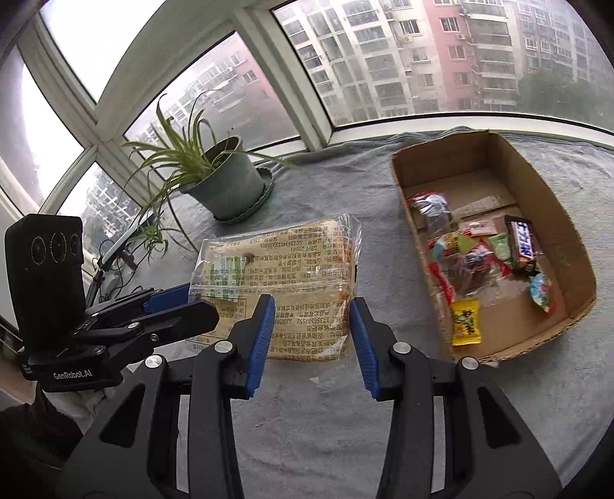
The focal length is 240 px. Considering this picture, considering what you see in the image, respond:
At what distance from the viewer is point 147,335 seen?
102 millimetres

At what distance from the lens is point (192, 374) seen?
0.204 ft

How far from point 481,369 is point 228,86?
56.6 cm

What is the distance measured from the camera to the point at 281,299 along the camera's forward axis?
127mm

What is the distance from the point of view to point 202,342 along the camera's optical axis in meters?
0.142

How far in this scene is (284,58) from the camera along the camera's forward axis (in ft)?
0.998

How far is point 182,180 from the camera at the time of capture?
380 mm

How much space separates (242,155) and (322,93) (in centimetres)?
19.3

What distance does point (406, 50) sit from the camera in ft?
0.871

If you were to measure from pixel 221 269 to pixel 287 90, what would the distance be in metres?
0.344

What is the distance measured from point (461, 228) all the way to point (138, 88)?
2.277 ft

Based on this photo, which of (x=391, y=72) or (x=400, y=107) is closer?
(x=391, y=72)

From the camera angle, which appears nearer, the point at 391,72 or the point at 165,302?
the point at 165,302

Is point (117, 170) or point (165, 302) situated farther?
point (117, 170)

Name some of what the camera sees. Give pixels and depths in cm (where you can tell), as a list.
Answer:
- bagged bread (284, 276): 12.9 cm
- cardboard box (568, 245)

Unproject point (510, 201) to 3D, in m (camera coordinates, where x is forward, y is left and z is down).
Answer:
(0.216, -0.257, -0.052)

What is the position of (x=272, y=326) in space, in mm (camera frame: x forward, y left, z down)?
(108, 17, 40)

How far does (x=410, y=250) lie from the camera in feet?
0.842
